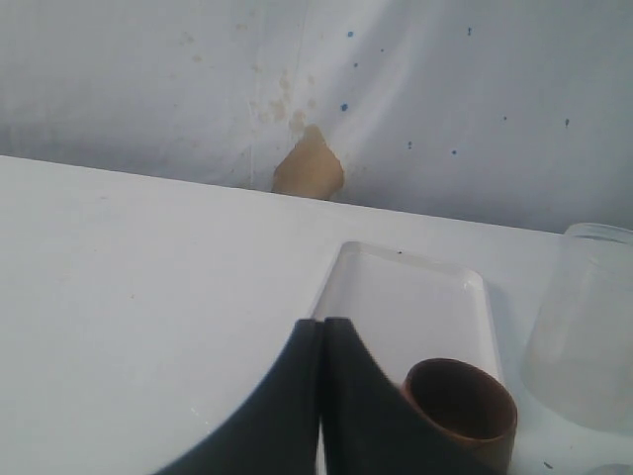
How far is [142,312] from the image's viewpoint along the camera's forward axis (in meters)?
0.454

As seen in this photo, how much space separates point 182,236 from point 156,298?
131mm

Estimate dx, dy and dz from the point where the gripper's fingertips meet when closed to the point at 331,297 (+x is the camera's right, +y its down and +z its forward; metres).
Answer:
(0.016, 0.054, 0.389)

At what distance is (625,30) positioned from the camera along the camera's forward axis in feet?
2.211

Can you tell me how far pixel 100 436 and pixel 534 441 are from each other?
0.314 meters

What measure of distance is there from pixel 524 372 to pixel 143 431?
0.320 m

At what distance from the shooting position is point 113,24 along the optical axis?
0.703 meters

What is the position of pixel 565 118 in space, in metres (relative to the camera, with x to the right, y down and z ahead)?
(0.370, -0.144, 0.727)

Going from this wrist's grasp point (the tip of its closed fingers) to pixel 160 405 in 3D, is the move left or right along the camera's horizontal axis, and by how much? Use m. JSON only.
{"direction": "left", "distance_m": 0.115}

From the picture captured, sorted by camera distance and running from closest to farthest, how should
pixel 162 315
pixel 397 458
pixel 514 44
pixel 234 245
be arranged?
pixel 397 458 < pixel 162 315 < pixel 234 245 < pixel 514 44

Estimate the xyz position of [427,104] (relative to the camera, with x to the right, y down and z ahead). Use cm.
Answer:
(16.8, -16.5, 72.7)

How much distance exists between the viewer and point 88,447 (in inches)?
12.68

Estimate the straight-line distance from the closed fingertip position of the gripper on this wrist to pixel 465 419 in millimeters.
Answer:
249

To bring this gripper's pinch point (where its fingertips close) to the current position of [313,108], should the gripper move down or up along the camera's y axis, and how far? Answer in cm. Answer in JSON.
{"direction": "up", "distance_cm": 19.5}

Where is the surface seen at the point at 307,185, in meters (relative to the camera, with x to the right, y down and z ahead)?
(-0.013, -0.049, 0.796)

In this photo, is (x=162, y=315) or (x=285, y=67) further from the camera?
(x=285, y=67)

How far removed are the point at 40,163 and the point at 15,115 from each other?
0.107m

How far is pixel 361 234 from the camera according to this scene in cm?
66.4

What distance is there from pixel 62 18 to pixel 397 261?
1.907 feet

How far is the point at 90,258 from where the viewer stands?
0.522 m

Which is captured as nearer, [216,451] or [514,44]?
[216,451]

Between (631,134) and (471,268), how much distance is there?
14.70 inches

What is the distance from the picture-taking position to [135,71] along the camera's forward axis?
2.402 ft

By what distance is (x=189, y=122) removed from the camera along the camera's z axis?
76.3cm

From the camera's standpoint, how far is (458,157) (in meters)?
0.761

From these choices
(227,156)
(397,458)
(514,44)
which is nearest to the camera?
(397,458)

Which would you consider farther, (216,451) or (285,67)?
(285,67)
